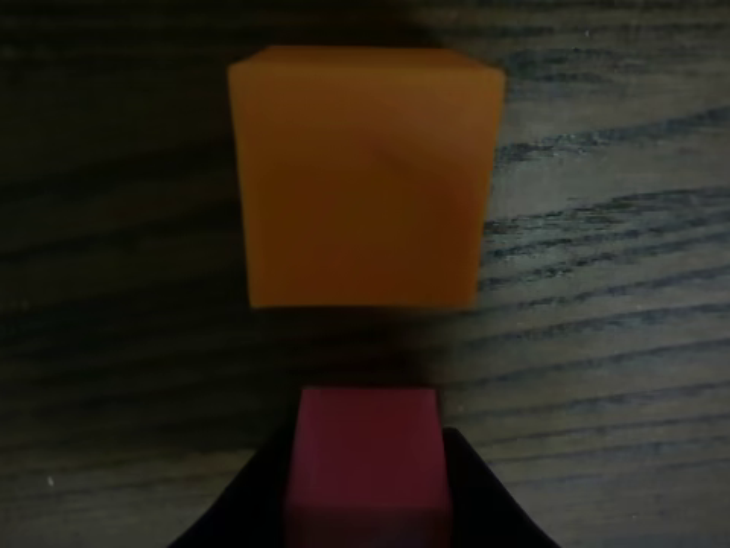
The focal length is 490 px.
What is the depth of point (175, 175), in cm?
7.4
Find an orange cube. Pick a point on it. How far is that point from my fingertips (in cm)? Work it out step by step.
Where the fingertips would meet: pixel (361, 457), depth ≈ 9.6 cm
Orange cube: pixel (365, 122), depth ≈ 4.5 cm
Ahead = object depth − fingertip depth = 4.5 − 9.6 = -5.1 cm
Right of the fingertips ≈ 0.0 cm
Down from the fingertips ≈ -5.0 cm
Straight-line distance = √(ahead² + right² + down²) = √((-5.1)² + 0.0² + (-5.0)²) = 7.1 cm
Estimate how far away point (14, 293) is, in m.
0.083
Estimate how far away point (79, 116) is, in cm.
7.0
